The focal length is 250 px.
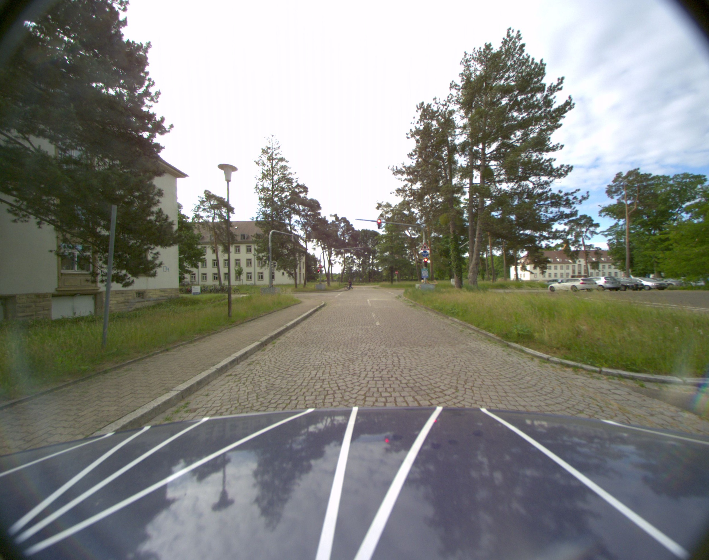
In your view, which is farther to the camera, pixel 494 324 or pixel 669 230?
pixel 669 230

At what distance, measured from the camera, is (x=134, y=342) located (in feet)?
17.8

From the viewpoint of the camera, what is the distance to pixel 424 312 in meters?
13.2

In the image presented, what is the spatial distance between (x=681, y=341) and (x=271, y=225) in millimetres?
39100

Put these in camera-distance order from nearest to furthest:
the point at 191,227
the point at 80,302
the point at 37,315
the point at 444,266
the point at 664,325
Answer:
the point at 664,325 < the point at 37,315 < the point at 80,302 < the point at 191,227 < the point at 444,266

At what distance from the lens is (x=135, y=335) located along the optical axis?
218 inches

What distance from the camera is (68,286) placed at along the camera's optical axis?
48.5 ft

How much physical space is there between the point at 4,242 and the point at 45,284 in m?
2.58

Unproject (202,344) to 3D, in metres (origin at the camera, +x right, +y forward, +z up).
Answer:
(-3.94, 6.39, -1.59)

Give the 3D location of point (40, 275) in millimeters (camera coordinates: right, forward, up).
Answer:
(-17153, 13537, 393)

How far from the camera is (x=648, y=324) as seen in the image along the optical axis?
586cm

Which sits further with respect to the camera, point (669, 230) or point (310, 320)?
point (669, 230)

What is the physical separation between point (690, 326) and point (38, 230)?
23755 millimetres

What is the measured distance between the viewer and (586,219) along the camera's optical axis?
76495mm

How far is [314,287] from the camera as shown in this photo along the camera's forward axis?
1818 inches

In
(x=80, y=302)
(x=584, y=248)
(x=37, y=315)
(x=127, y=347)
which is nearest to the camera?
(x=127, y=347)

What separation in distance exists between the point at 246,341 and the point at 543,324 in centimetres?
875

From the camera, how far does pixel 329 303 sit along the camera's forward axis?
62.8 ft

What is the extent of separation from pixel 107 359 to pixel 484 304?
33.3ft

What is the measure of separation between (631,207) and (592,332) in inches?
2676

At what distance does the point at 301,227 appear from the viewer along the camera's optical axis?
1543 inches

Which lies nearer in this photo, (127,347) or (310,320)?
(127,347)

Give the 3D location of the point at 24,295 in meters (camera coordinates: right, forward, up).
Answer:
(-17.14, 12.86, -0.68)
